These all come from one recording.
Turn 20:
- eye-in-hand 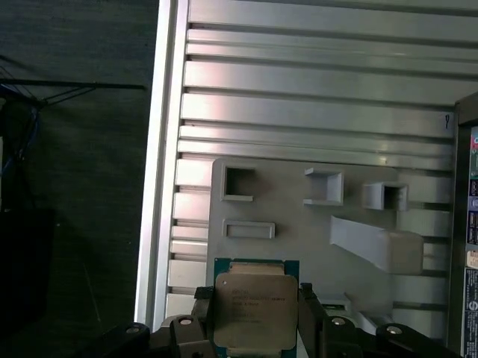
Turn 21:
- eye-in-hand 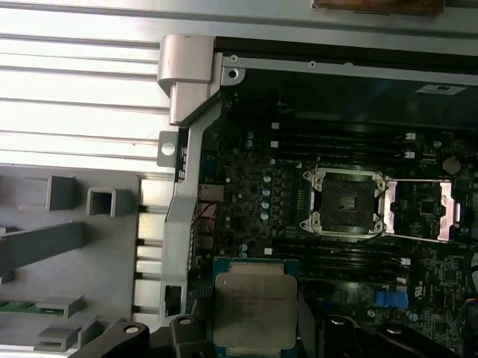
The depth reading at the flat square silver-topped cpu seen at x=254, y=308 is 15.1 cm.
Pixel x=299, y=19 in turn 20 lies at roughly 36.0 cm from the camera.
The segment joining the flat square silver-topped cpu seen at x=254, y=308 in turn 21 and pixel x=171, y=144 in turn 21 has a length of 11.6 cm.
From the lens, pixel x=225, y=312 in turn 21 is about 15.1 cm away.
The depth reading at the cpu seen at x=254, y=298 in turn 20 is 15.1 cm.
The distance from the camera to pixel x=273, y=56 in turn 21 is 18.7 cm.
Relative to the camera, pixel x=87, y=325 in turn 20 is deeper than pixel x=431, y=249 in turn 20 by 83.0 cm.
